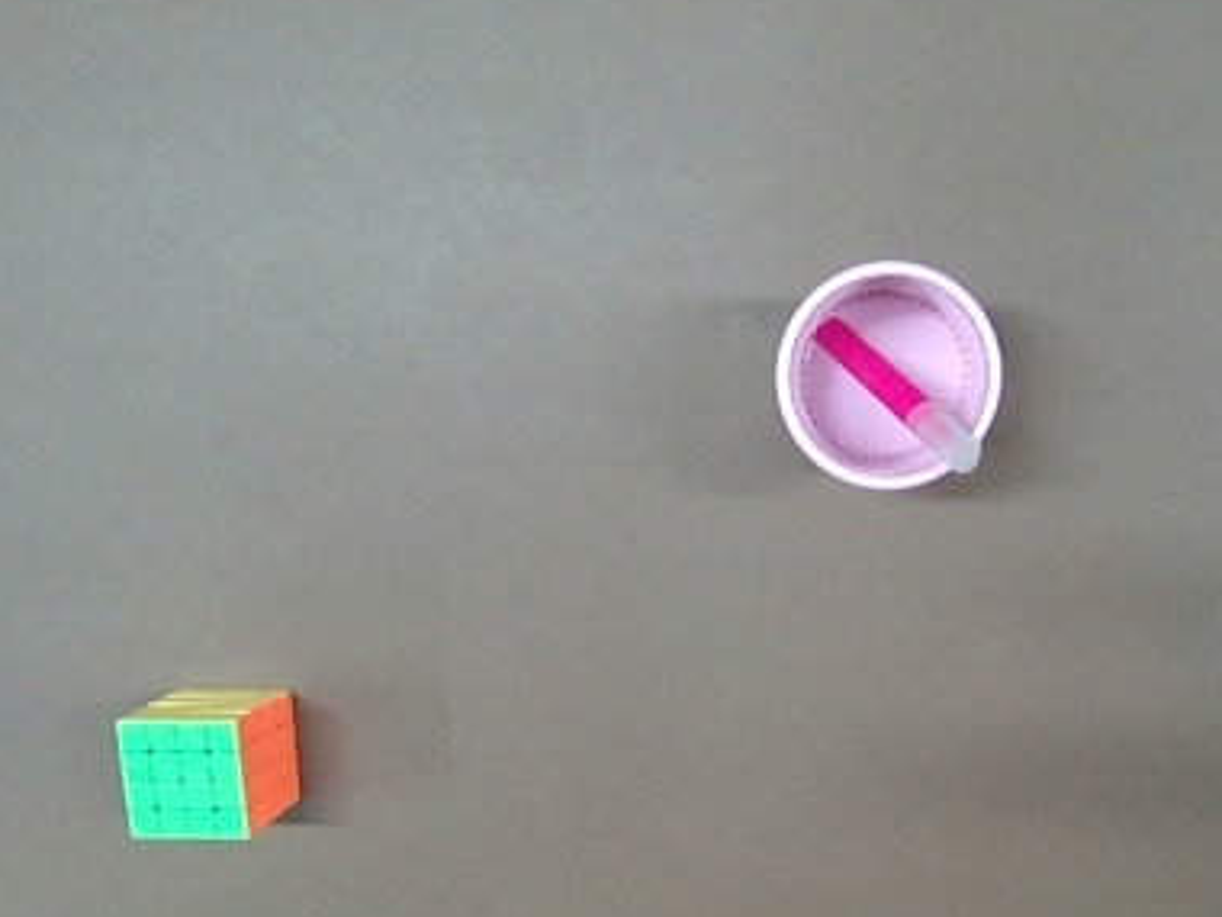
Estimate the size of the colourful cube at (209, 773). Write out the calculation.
Real span ≈ 7.4 cm
Edges: (209, 690), (209, 838)
Apparent span = 838 − 690 = 148 px
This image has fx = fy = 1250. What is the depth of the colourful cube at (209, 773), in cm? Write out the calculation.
Depth = focal length × real span / apparent span = 1250 × 7.4 / 148 = 62.5 cm
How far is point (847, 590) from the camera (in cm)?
61.9
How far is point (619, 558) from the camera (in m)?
0.620
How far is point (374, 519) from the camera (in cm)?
62.2
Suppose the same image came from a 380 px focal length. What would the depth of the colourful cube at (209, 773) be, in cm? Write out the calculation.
Depth = focal length × real span / apparent span = 380 × 7.4 / 148 = 19.0 cm
